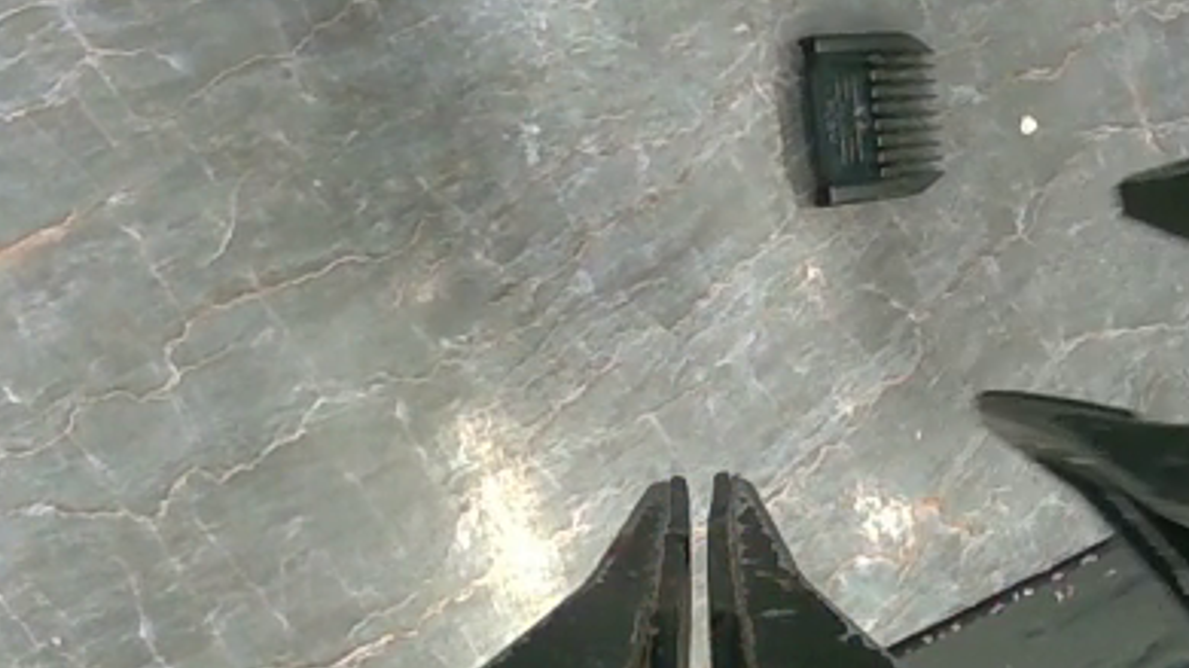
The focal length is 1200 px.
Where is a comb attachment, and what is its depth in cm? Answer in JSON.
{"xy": [870, 117], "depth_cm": 35.7}
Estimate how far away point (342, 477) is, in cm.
29.7
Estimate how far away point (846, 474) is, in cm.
37.0
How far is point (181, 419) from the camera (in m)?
0.278
